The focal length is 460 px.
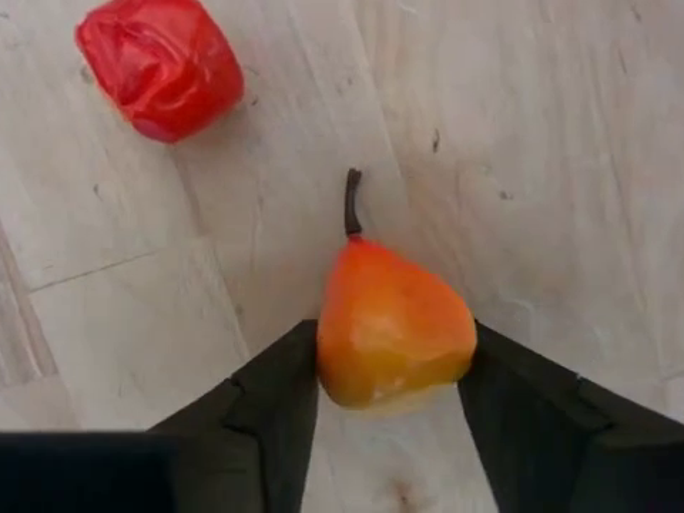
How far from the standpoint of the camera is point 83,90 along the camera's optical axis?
106 millimetres

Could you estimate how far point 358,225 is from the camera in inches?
4.21

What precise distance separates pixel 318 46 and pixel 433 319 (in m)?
0.065

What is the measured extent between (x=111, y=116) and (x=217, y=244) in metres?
0.038

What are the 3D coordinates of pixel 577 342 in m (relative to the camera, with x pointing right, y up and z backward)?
(0.056, -0.021, -0.109)

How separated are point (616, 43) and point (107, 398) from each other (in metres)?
0.146

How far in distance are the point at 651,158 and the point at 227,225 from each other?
98mm

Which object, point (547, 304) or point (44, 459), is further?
point (547, 304)

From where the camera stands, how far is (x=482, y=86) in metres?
0.102

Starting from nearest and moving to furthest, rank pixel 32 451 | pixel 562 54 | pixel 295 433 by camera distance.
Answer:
pixel 32 451 → pixel 295 433 → pixel 562 54

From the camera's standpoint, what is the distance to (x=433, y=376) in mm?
87

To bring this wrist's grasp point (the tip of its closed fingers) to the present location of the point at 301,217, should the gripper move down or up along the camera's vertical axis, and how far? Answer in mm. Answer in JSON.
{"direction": "up", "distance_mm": 28}

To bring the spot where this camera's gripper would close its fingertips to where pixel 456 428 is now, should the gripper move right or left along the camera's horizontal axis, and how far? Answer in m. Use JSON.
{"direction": "right", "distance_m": 0.018}

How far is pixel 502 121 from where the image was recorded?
0.103 m

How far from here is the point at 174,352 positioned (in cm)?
11.4

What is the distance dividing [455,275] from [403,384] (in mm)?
33

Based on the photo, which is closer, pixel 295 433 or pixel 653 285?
pixel 295 433

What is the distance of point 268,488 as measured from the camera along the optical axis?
6.3 centimetres

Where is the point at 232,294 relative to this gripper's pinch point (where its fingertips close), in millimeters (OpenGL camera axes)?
(-36, 10, -2)

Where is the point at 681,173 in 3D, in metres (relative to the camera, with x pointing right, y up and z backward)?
(0.076, 0.019, -0.103)

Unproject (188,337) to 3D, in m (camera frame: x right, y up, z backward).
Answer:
(-0.038, -0.020, -0.113)

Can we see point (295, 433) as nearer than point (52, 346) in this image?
Yes

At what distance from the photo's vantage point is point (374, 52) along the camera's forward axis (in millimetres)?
102

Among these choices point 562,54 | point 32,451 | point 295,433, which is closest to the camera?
point 32,451

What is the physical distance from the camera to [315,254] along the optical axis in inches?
4.29

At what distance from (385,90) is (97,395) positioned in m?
0.103

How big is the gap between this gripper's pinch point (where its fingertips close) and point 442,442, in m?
0.032
